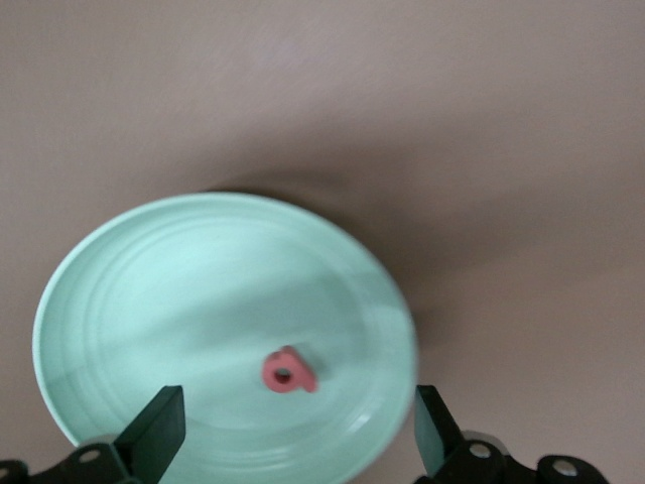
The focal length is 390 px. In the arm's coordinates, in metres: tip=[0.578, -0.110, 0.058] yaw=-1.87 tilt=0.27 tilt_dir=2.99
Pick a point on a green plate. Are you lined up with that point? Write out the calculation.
Green plate: at (191, 286)
Going straight down, the gripper lands at: (302, 319)
Offset right in the image ≈ -0.059 m
Offset up in the image ≈ 0.023 m
Image right, in the arm's axes = (cos(yaw), sin(yaw)) = (cos(-1.87), sin(-1.87)) = (-0.295, -0.956)
Image up, in the arm's axes = (-sin(yaw), cos(yaw)) = (0.956, -0.295)
Move = offset right × image right + offset up × image up = -0.059 × (-0.295, -0.956) + 0.023 × (0.956, -0.295) = (0.039, 0.050) m
New position = tip + move = (0.578, -0.110) + (0.039, 0.050) = (0.617, -0.060) m
Distance to move = √(0.039² + 0.050²) = 0.063 m
Lined up (within 0.02 m)? 0.063 ≥ 0.02, so no
